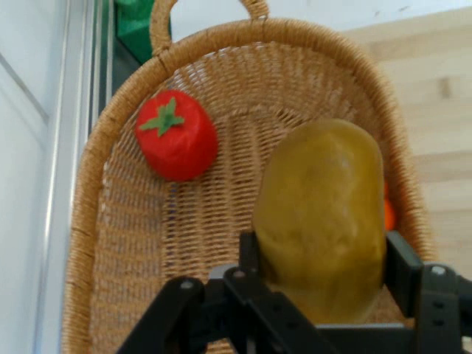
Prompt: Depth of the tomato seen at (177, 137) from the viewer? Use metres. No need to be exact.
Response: Estimated at 0.36 metres.

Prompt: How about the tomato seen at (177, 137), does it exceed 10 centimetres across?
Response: no

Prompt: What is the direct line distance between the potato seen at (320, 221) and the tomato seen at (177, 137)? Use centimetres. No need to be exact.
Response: It's about 23 centimetres.

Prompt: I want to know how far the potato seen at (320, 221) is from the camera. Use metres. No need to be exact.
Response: Depth: 0.16 metres.

